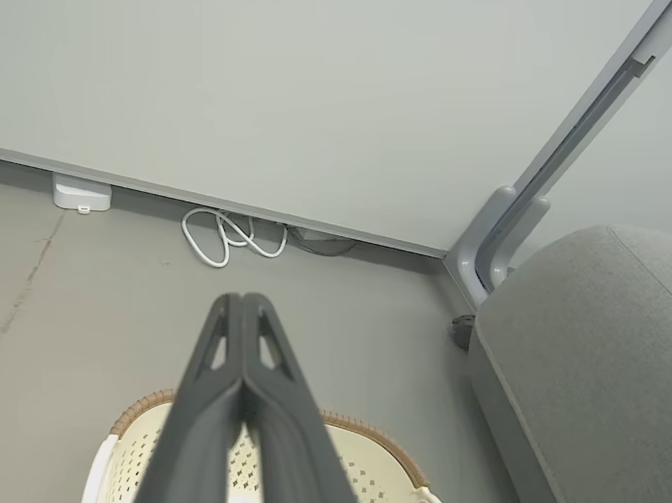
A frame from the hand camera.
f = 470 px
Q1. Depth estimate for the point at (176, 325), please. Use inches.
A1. 25.2 in

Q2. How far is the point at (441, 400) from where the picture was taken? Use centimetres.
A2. 75.5 cm

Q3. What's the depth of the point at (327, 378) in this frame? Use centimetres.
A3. 68.7 cm

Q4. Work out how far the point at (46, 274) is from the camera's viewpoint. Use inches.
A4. 23.9 in

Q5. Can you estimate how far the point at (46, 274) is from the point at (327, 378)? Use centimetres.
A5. 43.4 cm

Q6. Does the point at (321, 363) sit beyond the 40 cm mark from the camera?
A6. yes

